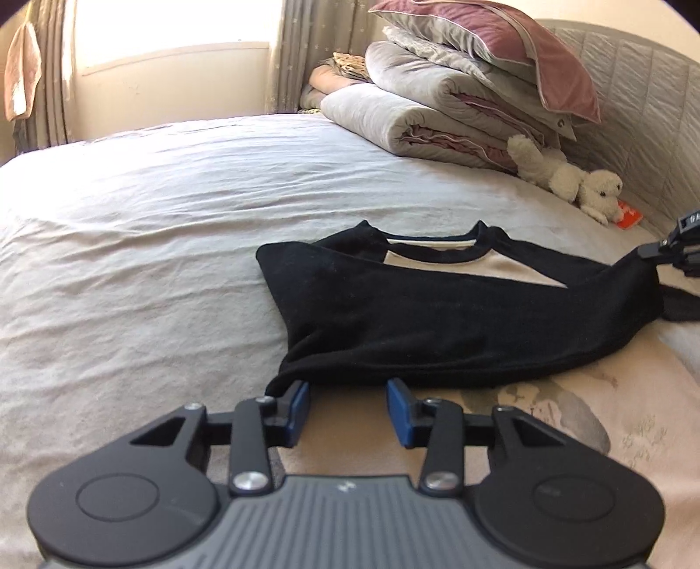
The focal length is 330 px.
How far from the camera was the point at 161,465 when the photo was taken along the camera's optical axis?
0.199 ft

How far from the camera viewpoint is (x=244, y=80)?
176.1cm

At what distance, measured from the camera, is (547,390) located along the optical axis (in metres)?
0.183

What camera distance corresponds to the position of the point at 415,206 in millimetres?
417

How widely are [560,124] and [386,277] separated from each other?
0.831 metres

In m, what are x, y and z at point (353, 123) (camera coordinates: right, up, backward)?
(0.022, 0.513, -0.808)

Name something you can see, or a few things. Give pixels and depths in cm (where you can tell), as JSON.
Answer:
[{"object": "grey bed sheet", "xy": [131, 228], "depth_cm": 30.2}, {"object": "pillow", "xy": [503, 36]}]

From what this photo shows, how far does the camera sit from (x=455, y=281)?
0.261 metres

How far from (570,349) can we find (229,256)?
0.294m

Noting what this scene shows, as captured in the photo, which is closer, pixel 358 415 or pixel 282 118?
pixel 358 415

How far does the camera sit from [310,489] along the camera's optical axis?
0.060 m

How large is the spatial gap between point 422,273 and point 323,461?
175 millimetres

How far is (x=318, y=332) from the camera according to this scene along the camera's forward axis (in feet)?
0.624

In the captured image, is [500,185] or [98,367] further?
[500,185]

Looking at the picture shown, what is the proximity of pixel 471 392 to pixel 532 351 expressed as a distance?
0.238ft

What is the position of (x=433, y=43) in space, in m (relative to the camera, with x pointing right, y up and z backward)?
(0.246, 0.744, -0.673)

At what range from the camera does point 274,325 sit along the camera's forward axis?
0.697ft

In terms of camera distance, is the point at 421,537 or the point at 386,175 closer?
the point at 421,537
